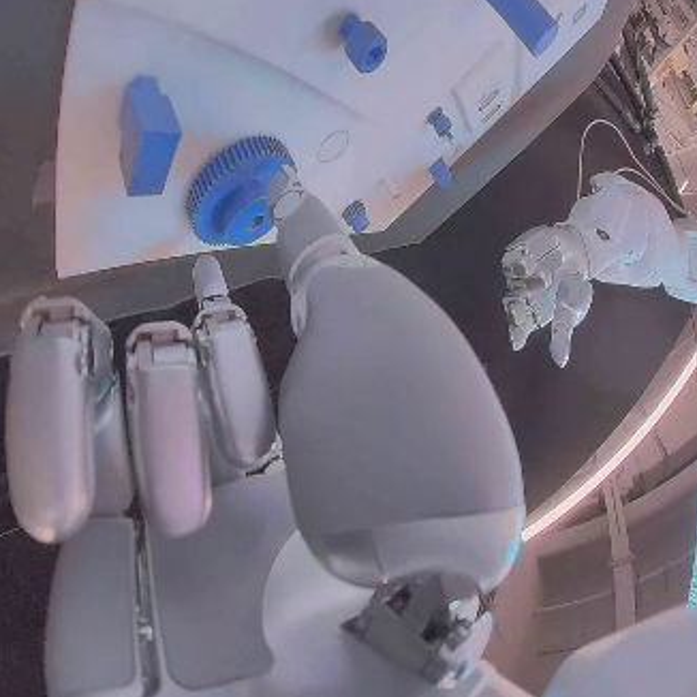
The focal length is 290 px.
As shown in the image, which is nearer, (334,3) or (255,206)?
(334,3)

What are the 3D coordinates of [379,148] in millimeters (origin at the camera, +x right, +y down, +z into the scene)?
(27, -118, 195)

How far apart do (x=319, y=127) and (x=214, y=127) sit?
0.204 feet

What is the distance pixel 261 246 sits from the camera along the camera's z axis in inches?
8.73

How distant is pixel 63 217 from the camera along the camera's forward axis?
7.2 centimetres

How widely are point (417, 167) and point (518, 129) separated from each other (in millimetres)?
281

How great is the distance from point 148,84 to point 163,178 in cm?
2.5

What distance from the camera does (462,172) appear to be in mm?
417

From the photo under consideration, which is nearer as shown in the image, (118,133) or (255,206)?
(118,133)

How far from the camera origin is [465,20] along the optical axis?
0.102 m

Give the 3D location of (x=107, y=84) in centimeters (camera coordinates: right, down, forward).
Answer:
(-6.9, -6.2, 5.0)

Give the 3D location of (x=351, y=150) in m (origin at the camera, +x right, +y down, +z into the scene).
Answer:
(0.005, -0.105, 0.175)

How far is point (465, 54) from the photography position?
0.476 feet

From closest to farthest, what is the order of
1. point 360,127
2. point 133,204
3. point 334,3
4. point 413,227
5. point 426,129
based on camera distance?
point 334,3
point 133,204
point 360,127
point 426,129
point 413,227

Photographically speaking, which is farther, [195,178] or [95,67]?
[195,178]

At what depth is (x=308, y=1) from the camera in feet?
0.197

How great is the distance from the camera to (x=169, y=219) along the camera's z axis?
0.393ft

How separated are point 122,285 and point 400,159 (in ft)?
0.778

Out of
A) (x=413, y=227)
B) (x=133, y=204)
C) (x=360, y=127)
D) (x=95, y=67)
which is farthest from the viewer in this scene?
(x=413, y=227)

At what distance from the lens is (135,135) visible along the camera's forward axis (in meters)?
0.053

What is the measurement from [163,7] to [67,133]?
4.7cm

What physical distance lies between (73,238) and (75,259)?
0.015 m

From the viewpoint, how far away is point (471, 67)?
16.3 cm
